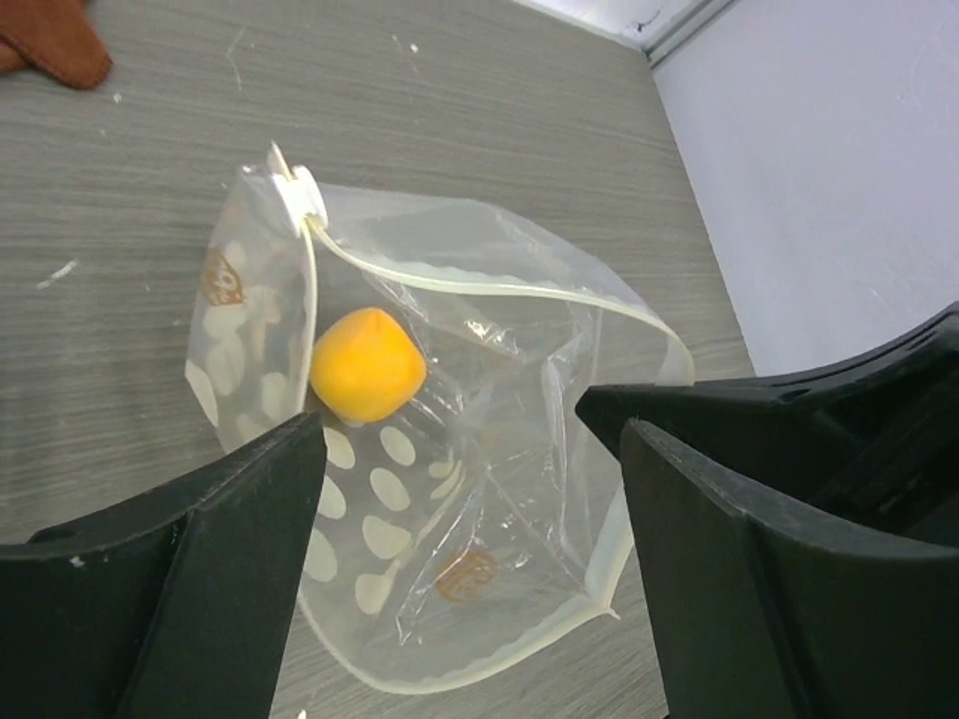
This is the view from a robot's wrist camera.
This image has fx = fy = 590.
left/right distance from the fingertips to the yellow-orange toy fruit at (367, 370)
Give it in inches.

Left: 2.4 in.

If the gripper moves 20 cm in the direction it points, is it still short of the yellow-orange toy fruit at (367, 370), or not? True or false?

False.

